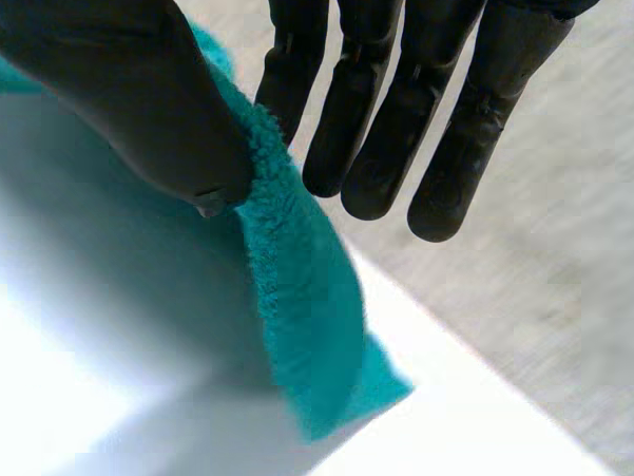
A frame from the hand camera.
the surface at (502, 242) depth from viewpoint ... 21 inches.
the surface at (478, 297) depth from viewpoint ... 22 inches.
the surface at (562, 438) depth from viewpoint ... 20 inches.
